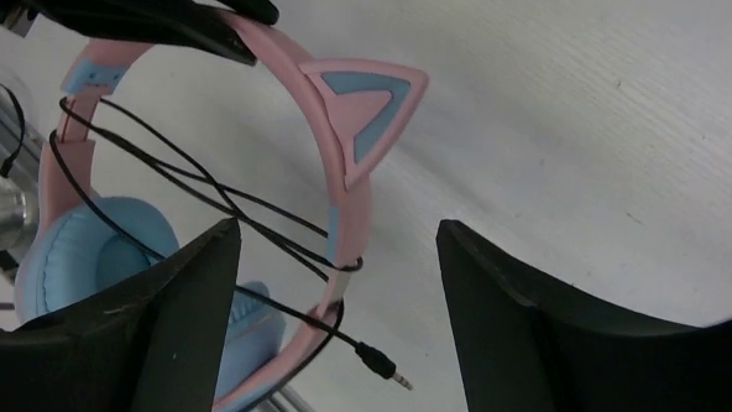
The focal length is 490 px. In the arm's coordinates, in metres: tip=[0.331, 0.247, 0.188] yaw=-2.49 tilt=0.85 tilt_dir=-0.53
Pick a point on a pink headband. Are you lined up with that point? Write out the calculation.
Pink headband: at (356, 103)
Spot straight below the gripper: (452, 162)
Error right in the picture ≈ -0.007 m
Error up in the picture ≈ 0.037 m
Picture right, in the arm's axes = (cos(yaw), sin(yaw)) = (cos(-2.49), sin(-2.49)) = (-0.795, -0.606)
Picture up, in the arm's axes = (-sin(yaw), cos(yaw)) = (0.606, -0.795)
Move = error right * picture right + error up * picture up = -0.007 * (-0.795, -0.606) + 0.037 * (0.606, -0.795) = (0.028, -0.025) m
Target = tip + move = (0.331, 0.247) + (0.028, -0.025) = (0.359, 0.222) m
Length of the move = sqrt(0.028^2 + (-0.025)^2) = 0.038 m
Lined up (within 0.02 m)? 0.038 >= 0.02, so no
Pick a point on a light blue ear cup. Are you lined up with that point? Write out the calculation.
Light blue ear cup: at (82, 257)
Spot straight below the gripper: (452, 162)
Error right in the picture ≈ -0.133 m
Error up in the picture ≈ -0.031 m
Picture right, in the arm's axes = (cos(yaw), sin(yaw)) = (cos(-2.49), sin(-2.49)) = (-0.795, -0.606)
Picture up, in the arm's axes = (-sin(yaw), cos(yaw)) = (0.606, -0.795)
Move = error right * picture right + error up * picture up = -0.133 * (-0.795, -0.606) + (-0.031) * (0.606, -0.795) = (0.087, 0.105) m
Target = tip + move = (0.331, 0.247) + (0.087, 0.105) = (0.418, 0.352) m
Length of the move = sqrt(0.087^2 + 0.105^2) = 0.136 m
Lined up (within 0.02 m)? 0.136 >= 0.02, so no
